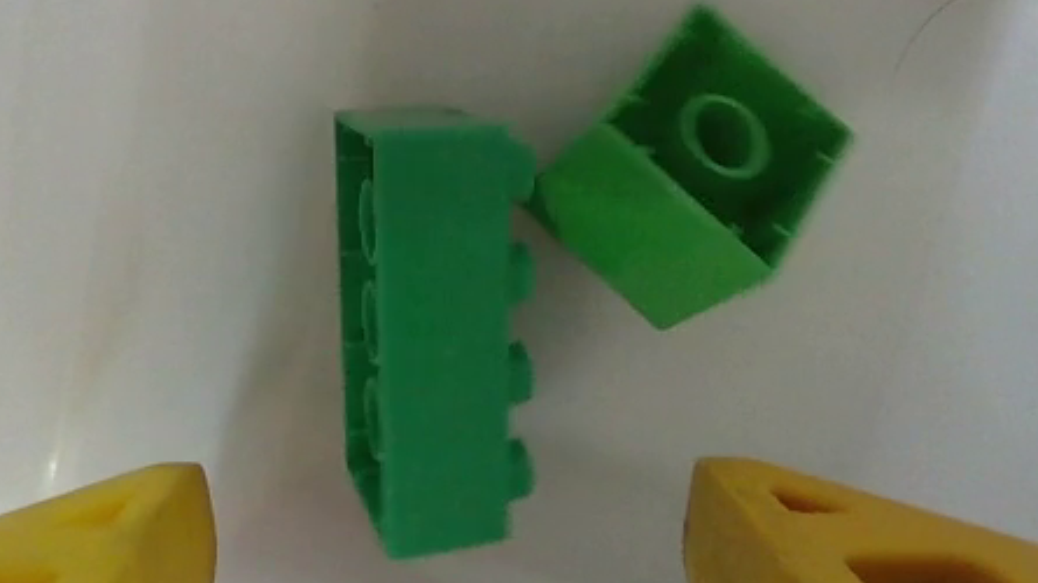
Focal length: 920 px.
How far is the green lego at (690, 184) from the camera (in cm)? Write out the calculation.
Physical size ≈ 3.8 cm
Edge pixels: (606, 278), (788, 78)
Apparent size = √((788 − 606)² + (278 − 78)²) = 270 px
Depth = focal length × physical size / apparent size = 920 × 3.8 / 270 = 12.9 cm
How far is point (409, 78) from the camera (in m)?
0.16
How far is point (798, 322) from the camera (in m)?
0.15
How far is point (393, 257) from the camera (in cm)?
12.4
